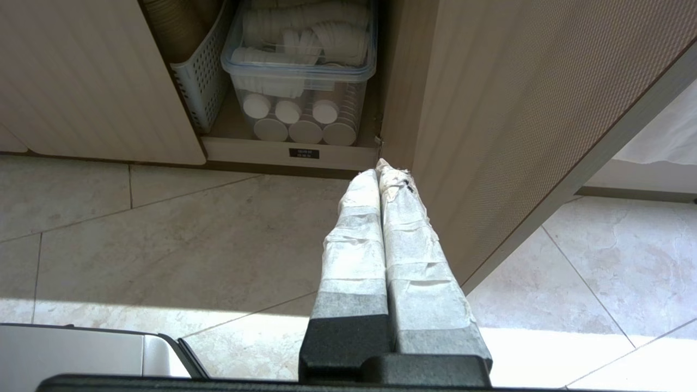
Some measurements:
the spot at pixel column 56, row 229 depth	79 cm.
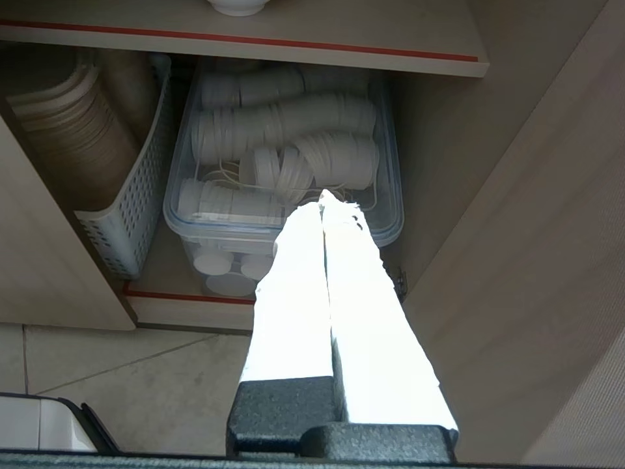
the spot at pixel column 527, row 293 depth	31 cm.
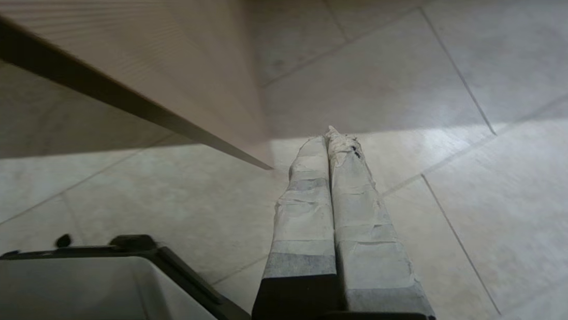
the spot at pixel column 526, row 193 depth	72 cm.
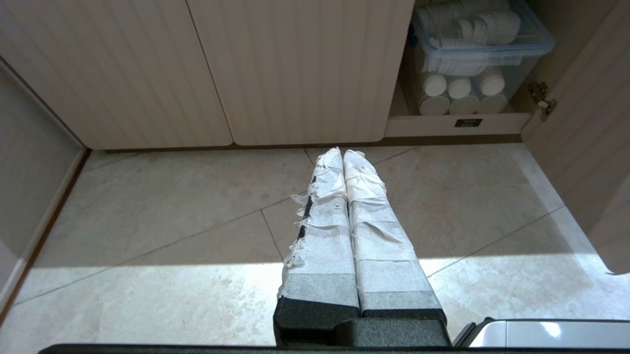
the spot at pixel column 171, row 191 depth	90 cm.
